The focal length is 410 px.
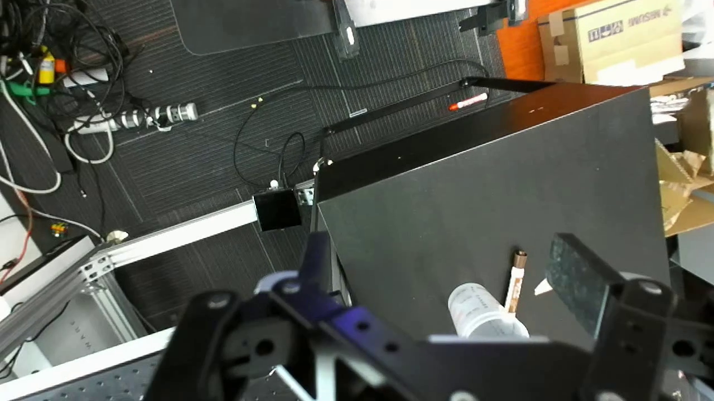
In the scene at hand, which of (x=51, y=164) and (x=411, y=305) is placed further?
(x=51, y=164)

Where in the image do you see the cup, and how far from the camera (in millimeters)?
(471,307), 583 millimeters

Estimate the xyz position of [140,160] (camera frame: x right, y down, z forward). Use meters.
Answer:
(-0.672, -0.126, 1.253)

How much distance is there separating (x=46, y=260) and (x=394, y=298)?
3.430 ft

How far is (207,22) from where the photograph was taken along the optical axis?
0.47 meters

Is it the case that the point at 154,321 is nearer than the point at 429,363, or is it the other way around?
the point at 429,363

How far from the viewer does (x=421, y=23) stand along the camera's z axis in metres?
1.20

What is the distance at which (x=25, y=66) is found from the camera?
1.09 metres

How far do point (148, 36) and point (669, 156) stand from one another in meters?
1.35

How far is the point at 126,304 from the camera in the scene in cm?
128.3

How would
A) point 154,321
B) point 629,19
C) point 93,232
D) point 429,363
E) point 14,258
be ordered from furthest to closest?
point 154,321 → point 93,232 → point 14,258 → point 629,19 → point 429,363

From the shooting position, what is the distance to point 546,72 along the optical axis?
1258 mm

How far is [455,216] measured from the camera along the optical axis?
61.3cm

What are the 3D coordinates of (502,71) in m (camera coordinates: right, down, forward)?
(0.439, -0.402, 1.262)

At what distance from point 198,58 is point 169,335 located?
0.87 meters

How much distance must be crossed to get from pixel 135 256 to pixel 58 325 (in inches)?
10.40

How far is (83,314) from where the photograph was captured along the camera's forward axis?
118.5cm

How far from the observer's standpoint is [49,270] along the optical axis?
3.634 feet
